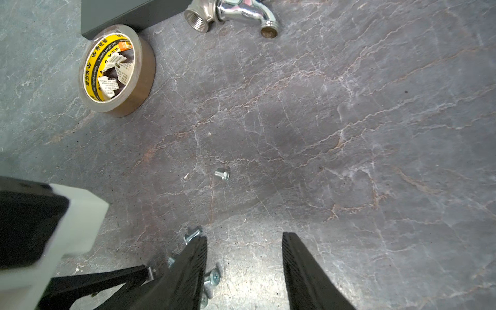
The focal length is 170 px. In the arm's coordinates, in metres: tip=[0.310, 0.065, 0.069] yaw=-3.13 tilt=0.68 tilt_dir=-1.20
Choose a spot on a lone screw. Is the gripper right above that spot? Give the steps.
Lone screw: at (221, 175)
Going straight down, the gripper lands at: (264, 223)
Gap right in the picture ≈ -0.039 m
Gap up in the picture ≈ 0.038 m
Picture right, in the arm's axes = (cos(yaw), sin(yaw)) = (cos(-3.13), sin(-3.13)) = (-1.000, -0.012)
Picture up, in the arm's axes = (-sin(yaw), cos(yaw)) = (0.012, -1.000)
Move = gap right · picture right + gap up · picture up = -0.039 · (-1.000, -0.012) + 0.038 · (0.012, -1.000) = (0.039, -0.038) m
Target = tip + move = (0.310, 0.065) + (0.039, -0.038) = (0.349, 0.027) m
Length of the move = √(0.039² + (-0.038)²) = 0.054 m
Lined up (within 0.02 m)? 0.054 ≥ 0.02, so no
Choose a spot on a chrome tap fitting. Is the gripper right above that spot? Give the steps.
Chrome tap fitting: at (233, 13)
Going straight down, the gripper lands at: (264, 223)
Gap right in the picture ≈ -0.025 m
Gap up in the picture ≈ 0.184 m
Picture right, in the arm's axes = (cos(yaw), sin(yaw)) = (cos(-3.13), sin(-3.13)) = (-1.000, -0.012)
Picture up, in the arm's axes = (-sin(yaw), cos(yaw)) = (0.012, -1.000)
Move = gap right · picture right + gap up · picture up = -0.025 · (-1.000, -0.012) + 0.184 · (0.012, -1.000) = (0.027, -0.184) m
Target = tip + move = (0.310, 0.065) + (0.027, -0.184) = (0.337, -0.119) m
Length of the move = √(0.027² + (-0.184)²) = 0.186 m
Lined up (within 0.02 m)? 0.186 ≥ 0.02, so no
